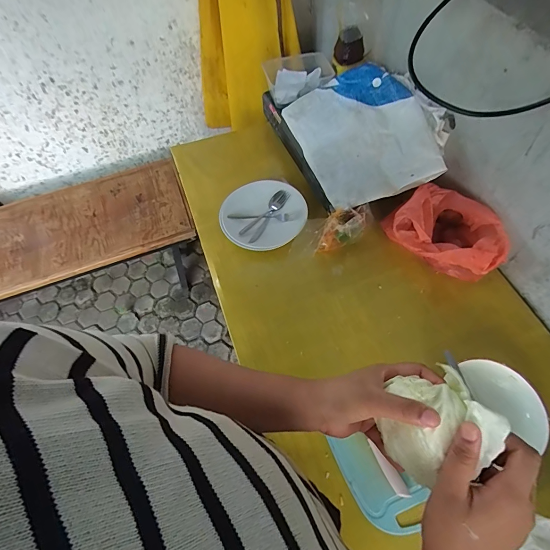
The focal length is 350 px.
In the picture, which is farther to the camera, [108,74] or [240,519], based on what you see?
[108,74]

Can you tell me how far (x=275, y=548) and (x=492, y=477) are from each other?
0.191 m

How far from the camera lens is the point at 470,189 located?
77.8 centimetres

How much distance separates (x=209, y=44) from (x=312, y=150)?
0.596 m

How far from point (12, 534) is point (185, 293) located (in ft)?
4.885

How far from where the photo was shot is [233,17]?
1.017 meters

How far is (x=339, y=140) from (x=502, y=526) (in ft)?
2.411

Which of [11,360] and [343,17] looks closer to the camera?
[11,360]

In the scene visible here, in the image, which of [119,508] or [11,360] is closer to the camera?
[119,508]

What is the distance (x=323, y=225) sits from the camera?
740mm

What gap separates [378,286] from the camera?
754 mm

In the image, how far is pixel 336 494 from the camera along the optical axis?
0.571m

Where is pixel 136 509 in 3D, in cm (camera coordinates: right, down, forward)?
(-7.2, 12.2, 18.2)

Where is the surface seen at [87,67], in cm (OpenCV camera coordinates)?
(-56.9, -63.2, 106.2)

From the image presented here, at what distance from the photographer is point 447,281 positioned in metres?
0.755

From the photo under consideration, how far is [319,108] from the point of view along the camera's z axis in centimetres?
83.8

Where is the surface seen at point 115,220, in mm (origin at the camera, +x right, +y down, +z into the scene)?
(-563, -194, 1229)

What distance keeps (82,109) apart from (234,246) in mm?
813

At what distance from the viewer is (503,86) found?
2.035 ft

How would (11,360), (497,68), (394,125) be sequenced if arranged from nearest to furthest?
(11,360) → (497,68) → (394,125)

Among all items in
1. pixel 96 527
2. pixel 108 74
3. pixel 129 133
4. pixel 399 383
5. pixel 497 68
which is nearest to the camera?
pixel 96 527

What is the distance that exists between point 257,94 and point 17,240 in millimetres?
958

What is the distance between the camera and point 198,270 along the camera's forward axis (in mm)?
1645
